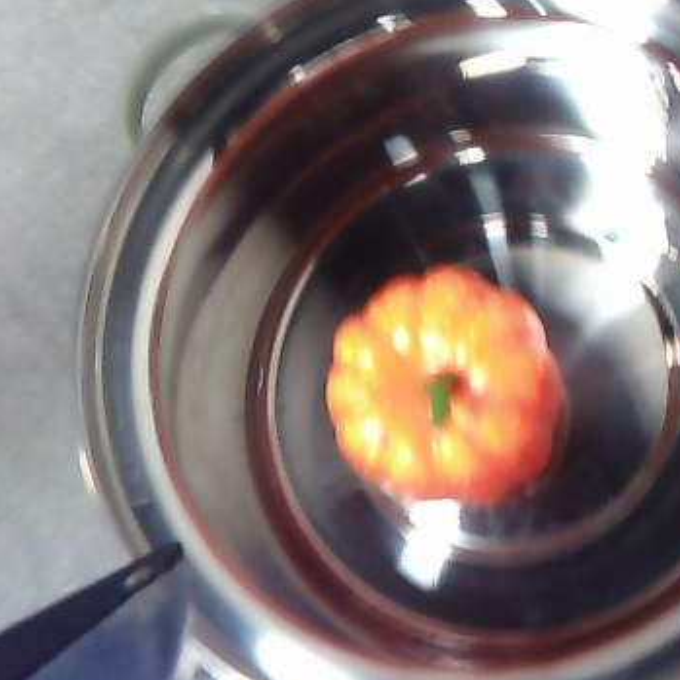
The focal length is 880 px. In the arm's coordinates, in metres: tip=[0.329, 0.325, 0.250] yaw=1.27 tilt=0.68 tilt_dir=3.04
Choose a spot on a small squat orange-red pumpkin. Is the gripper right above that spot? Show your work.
Small squat orange-red pumpkin: pixel (443, 378)
Spot straight below the gripper: (551, 624)
Error right in the picture ≈ -0.028 m
Error up in the picture ≈ 0.071 m
Picture right, in the arm's axes = (cos(yaw), sin(yaw)) = (cos(1.27), sin(1.27)) = (0.296, 0.955)
Picture up, in the arm's axes = (-sin(yaw), cos(yaw)) = (-0.955, 0.296)
Move = error right · picture right + error up · picture up = -0.028 · (0.296, 0.955) + 0.071 · (-0.955, 0.296) = (-0.076, -0.006) m
New position = tip + move = (0.329, 0.325) + (-0.076, -0.006) = (0.253, 0.319) m
Distance to move = √((-0.076)² + (-0.006)²) = 0.076 m
Lined up (within 0.02 m)? 0.076 ≥ 0.02, so no
